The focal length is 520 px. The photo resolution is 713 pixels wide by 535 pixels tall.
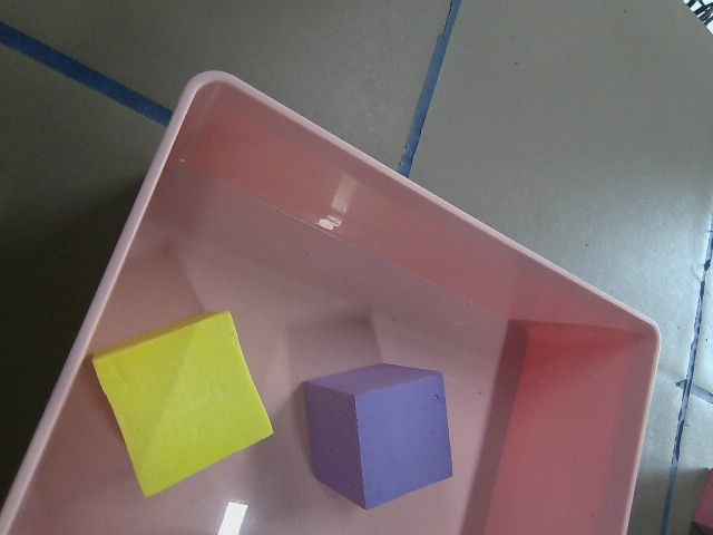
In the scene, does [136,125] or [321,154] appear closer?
[321,154]

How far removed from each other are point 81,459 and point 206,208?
14.6 centimetres

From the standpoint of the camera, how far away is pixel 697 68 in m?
0.584

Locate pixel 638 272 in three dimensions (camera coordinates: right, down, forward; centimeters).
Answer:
(27.6, 0.2, 50.7)

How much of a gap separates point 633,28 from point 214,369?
0.537 m

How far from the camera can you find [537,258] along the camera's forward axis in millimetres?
287

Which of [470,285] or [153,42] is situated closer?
[153,42]

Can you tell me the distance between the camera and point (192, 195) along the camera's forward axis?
29.4cm

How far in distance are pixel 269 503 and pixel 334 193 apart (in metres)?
0.186

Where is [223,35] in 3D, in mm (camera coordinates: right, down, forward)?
(-81, -142, 313)

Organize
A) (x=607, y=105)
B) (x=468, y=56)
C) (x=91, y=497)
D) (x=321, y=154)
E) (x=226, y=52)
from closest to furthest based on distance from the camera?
(x=321, y=154) < (x=91, y=497) < (x=226, y=52) < (x=468, y=56) < (x=607, y=105)

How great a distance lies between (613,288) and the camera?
486mm

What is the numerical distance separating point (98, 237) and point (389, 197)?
0.499ft

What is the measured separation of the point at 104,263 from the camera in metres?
0.270

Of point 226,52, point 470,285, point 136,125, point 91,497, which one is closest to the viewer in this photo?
point 91,497

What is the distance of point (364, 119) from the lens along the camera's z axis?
1.181 feet

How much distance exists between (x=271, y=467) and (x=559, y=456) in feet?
0.664

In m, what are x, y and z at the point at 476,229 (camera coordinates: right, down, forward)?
(0.062, -0.021, 0.268)

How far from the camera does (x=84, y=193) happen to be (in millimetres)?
268

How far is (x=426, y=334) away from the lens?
1.220ft

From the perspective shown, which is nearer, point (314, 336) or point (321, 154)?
point (321, 154)

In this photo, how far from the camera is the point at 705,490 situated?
0.545 metres

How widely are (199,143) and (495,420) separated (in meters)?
0.294
